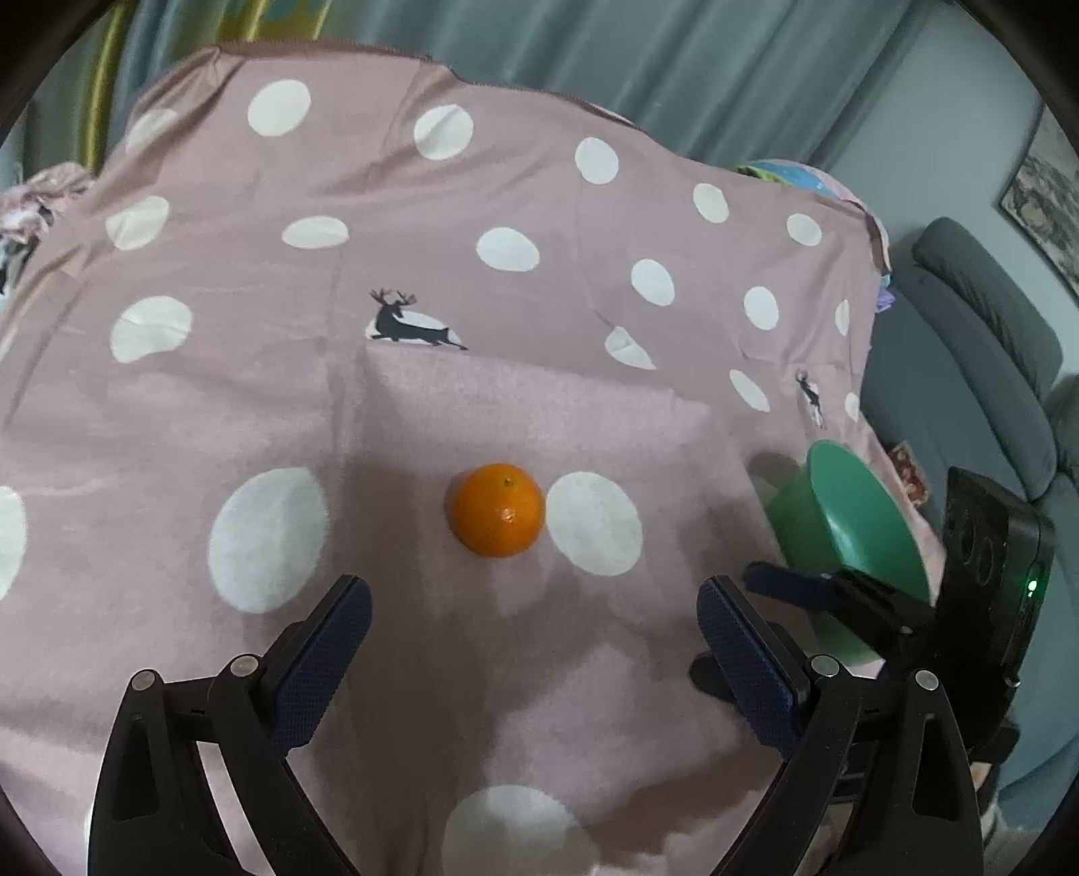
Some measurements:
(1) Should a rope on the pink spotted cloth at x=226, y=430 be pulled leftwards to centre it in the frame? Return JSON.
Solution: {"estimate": "no"}
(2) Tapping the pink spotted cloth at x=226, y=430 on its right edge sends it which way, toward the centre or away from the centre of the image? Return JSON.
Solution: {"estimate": "away from the centre"}
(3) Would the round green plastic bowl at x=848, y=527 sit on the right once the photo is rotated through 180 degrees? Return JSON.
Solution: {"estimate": "no"}
